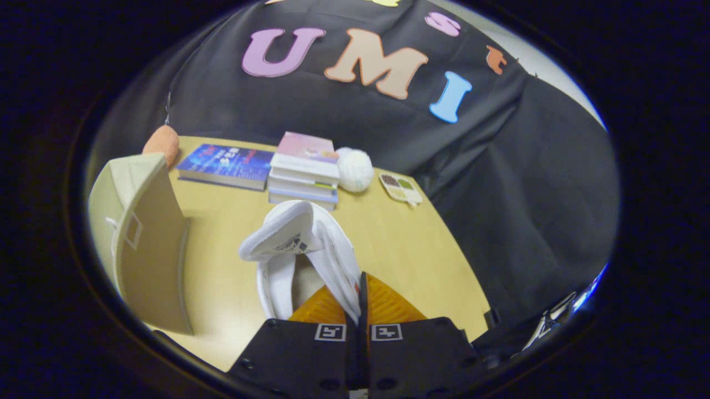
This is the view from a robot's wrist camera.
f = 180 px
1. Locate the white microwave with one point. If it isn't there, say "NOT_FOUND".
NOT_FOUND
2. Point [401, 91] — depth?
58.4 centimeters.
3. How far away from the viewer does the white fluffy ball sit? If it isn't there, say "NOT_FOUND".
48.3 centimeters.
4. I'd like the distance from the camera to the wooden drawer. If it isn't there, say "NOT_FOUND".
NOT_FOUND
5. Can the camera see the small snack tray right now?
Yep.
